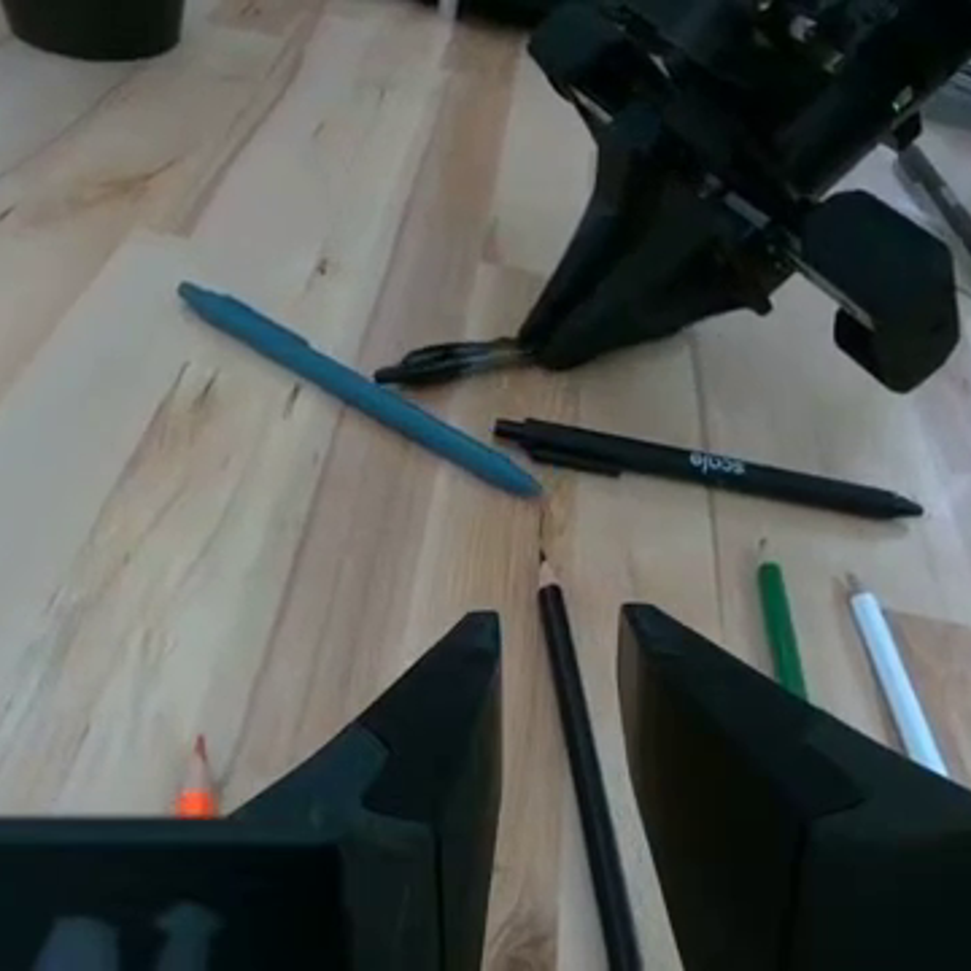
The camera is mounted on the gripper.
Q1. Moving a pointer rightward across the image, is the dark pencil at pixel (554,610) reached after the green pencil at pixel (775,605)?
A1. No.

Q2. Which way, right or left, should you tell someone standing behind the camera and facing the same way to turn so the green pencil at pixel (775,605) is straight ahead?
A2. Right.

